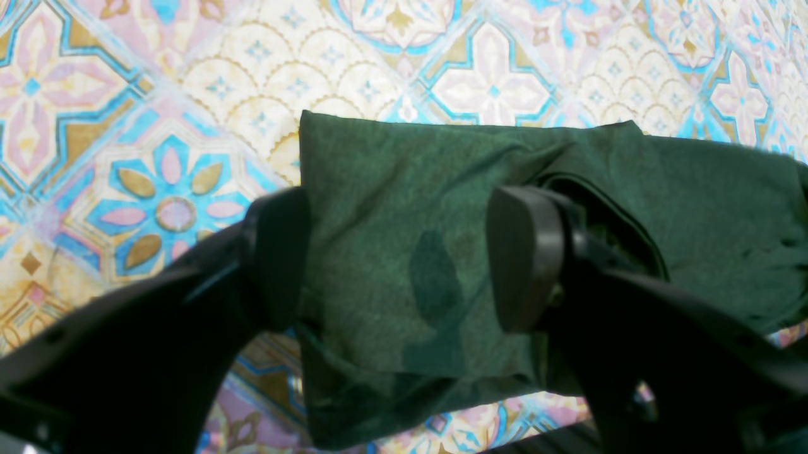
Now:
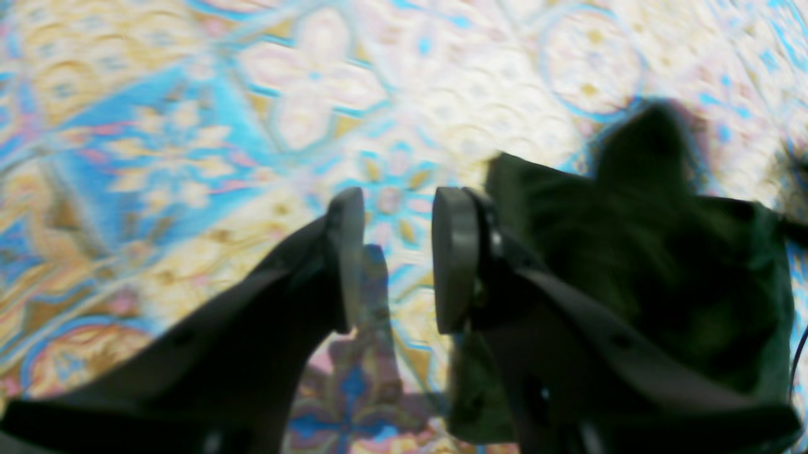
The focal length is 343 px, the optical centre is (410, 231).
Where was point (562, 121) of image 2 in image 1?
[375, 64]
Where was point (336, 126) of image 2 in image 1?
[68, 139]
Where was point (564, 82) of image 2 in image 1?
[368, 19]
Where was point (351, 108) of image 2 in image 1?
[85, 111]
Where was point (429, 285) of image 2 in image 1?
hidden
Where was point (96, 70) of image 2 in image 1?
out of view
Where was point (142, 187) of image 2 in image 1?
out of view
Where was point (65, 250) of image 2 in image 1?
out of view
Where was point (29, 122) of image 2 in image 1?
out of view
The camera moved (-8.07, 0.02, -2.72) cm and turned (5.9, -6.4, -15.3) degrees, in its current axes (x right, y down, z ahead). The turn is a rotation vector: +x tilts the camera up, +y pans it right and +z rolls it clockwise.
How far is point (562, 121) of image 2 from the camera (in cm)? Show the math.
Same point in image 1: (375, 64)
Lens distortion: small
Corrected for the turn = (375, 64) rotated by (-5.9, 6.4, 15.3) degrees = (452, 107)
Parallax in x = 452 - 562 = -110 px
Pixels from centre = 452 - 410 = 42 px
Depth = (focal length * move right - pixels from centre * move ahead) / parallax = (343 * (-8.07) - 42 * (-2.72)) / (-110) = (-2768.01 - (-114.24)) / (-110) = -2653.77 / (-110) = 24.1 cm
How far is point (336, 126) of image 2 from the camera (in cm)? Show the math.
Same point in image 1: (68, 139)
Lens distortion: small
Corrected for the turn = (68, 139) rotated by (-5.9, 6.4, 15.3) degrees = (172, 111)
Parallax in x = 172 - 336 = -164 px
Pixels from centre = 172 - 410 = -238 px
Depth = (focal length * move right - pixels from centre * move ahead) / parallax = (343 * (-8.07) - (-238) * (-2.72)) / (-164) = (-2768.01 - 647.36) / (-164) = -3415.37 / (-164) = 20.8 cm
